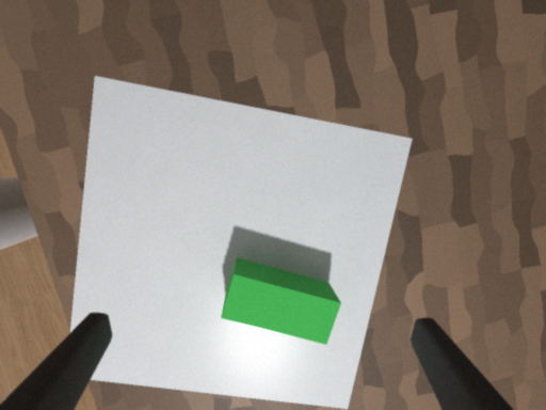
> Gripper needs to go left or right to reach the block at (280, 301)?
Right.
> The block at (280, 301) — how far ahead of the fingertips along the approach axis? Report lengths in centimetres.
Approximately 17.7 cm.
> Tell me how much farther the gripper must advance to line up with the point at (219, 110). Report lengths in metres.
Approximately 0.272 m.
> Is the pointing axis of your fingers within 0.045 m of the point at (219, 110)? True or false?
False.
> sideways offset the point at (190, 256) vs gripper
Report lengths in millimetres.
Left by 90 mm.
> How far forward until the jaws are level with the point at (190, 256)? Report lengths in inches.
Approximately 9.1 in.
